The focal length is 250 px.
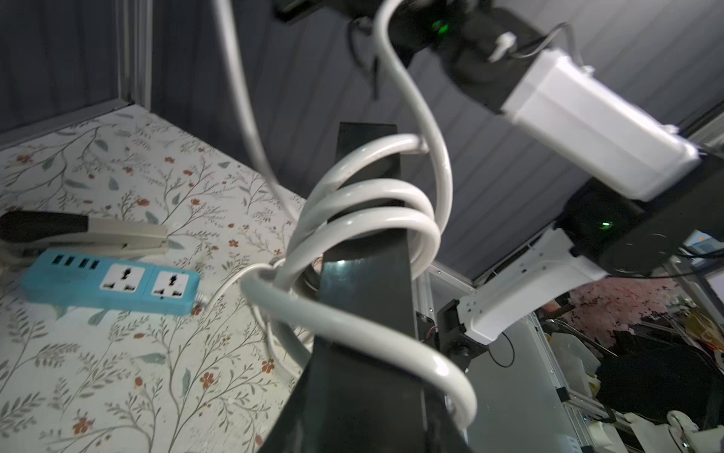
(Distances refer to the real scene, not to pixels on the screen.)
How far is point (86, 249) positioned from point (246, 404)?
270mm

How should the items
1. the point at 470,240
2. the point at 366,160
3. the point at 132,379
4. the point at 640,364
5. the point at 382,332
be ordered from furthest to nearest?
the point at 640,364
the point at 470,240
the point at 132,379
the point at 366,160
the point at 382,332

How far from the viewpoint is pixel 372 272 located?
0.084 m

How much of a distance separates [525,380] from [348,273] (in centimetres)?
78.7

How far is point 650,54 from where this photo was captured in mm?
444

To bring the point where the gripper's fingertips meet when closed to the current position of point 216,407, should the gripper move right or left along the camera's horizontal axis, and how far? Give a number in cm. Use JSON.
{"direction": "left", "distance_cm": 17.6}

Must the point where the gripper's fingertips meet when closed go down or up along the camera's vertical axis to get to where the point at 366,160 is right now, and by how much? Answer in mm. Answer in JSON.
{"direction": "up", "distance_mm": 74}

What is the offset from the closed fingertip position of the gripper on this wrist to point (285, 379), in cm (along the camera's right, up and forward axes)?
(-10.9, -15.4, 26.7)

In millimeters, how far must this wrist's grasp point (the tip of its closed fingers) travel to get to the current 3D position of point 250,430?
311

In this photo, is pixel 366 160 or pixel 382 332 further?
pixel 366 160

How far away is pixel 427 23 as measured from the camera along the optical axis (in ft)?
0.668

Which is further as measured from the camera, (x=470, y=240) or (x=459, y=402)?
(x=470, y=240)

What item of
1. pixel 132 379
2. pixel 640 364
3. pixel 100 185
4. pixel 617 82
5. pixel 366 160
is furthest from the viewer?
pixel 640 364

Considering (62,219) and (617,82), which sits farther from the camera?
(617,82)

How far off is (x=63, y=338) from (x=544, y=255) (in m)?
0.571

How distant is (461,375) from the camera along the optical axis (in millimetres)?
71

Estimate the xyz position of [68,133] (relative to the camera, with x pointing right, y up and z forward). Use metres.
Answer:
(-0.486, 0.145, 0.420)

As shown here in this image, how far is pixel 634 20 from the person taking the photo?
1.378ft

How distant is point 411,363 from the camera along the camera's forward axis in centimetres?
6.6

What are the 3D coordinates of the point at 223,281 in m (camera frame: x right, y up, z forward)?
(-0.220, -0.082, 0.404)

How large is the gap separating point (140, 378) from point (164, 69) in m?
0.559

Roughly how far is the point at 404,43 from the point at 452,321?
0.387m

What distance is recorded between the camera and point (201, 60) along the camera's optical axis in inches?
20.43

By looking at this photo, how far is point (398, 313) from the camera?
0.251 ft

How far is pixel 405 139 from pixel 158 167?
0.544 meters

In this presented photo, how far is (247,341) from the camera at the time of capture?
36.8cm

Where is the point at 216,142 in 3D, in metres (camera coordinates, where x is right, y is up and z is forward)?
(-0.355, 0.192, 0.619)
